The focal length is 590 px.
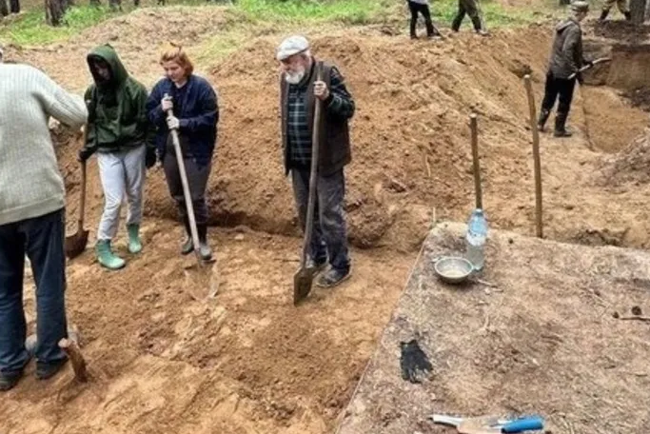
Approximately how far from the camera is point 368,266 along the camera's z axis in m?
5.25

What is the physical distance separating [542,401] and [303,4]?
15.8m

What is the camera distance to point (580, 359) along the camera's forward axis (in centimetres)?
312

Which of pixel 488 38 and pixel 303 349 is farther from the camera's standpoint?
pixel 488 38

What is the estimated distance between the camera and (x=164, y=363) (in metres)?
4.07

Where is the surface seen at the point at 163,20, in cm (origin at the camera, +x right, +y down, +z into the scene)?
(-350, -425, 1218)

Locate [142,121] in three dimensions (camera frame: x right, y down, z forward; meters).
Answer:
(-1.49, -0.78, 4.64)

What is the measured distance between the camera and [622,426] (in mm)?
2730

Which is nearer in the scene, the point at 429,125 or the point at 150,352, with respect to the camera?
the point at 150,352

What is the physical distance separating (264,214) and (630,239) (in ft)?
10.8

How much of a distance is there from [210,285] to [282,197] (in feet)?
4.67

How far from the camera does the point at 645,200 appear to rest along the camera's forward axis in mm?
5751

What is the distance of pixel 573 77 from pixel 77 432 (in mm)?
7515

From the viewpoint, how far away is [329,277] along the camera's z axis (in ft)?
15.9

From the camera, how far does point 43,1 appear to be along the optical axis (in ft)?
66.3

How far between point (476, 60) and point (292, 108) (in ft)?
22.3

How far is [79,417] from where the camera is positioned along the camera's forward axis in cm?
359

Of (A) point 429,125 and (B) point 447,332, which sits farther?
(A) point 429,125

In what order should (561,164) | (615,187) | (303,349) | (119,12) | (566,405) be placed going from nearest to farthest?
(566,405) < (303,349) < (615,187) < (561,164) < (119,12)

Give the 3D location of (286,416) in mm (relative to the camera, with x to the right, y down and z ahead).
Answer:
(-236, 1159, 3616)

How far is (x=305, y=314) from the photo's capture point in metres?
4.51

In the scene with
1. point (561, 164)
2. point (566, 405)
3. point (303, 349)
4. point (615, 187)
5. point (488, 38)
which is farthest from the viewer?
point (488, 38)

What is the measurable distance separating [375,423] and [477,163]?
2.20m
